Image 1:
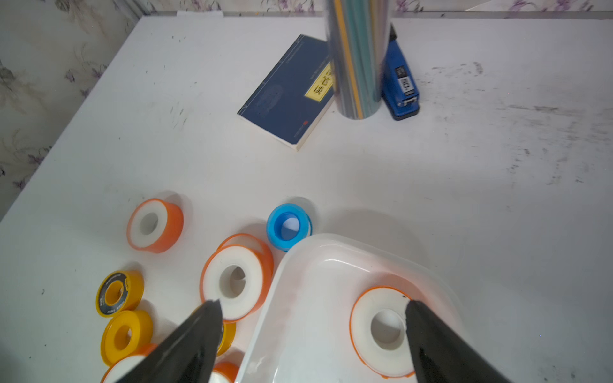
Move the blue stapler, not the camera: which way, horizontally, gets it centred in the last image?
Left

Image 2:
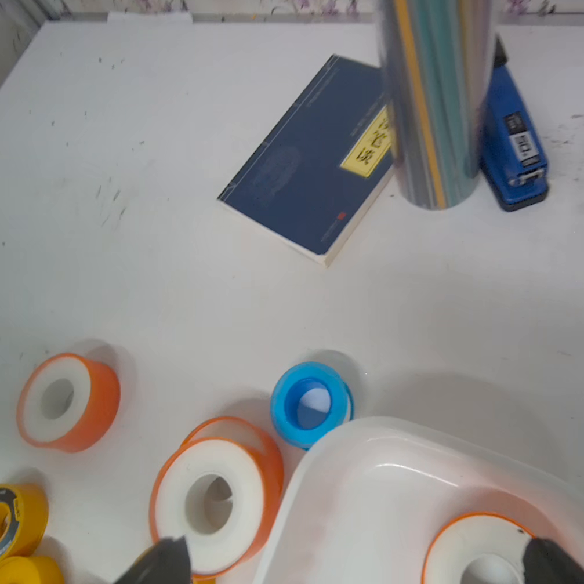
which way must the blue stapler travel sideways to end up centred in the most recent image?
Left

